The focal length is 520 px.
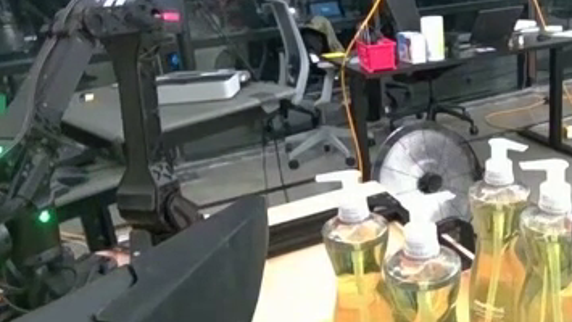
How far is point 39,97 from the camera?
61.6 centimetres

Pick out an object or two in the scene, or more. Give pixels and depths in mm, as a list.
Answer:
- bottles (443,271): 397 mm

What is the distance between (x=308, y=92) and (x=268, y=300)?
295.5cm

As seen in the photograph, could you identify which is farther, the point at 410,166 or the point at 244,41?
the point at 244,41

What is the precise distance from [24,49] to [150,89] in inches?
135.56

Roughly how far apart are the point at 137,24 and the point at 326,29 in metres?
2.872

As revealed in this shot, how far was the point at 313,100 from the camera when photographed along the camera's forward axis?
11.703 feet

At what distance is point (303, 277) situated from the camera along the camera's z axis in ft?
2.608

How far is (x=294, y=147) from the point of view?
3.762m

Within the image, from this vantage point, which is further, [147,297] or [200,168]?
[200,168]

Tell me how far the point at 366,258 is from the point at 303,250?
0.404m

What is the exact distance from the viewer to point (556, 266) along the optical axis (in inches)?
17.43

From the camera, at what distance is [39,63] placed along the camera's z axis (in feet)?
2.092

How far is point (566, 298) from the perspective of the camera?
1.484 ft

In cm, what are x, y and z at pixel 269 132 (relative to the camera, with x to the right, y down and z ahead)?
(-10.2, -21.3, 396.2)

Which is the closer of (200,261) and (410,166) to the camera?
(200,261)

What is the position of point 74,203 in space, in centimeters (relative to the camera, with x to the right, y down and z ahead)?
(-38.7, 7.7, 106.3)

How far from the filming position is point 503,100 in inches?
180.01
